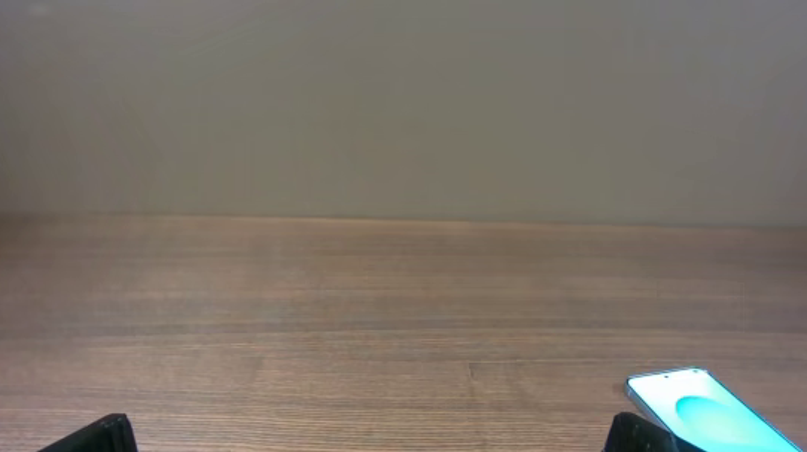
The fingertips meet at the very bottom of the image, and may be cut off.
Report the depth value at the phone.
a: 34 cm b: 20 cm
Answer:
a
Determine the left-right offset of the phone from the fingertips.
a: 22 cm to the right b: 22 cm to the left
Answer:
a
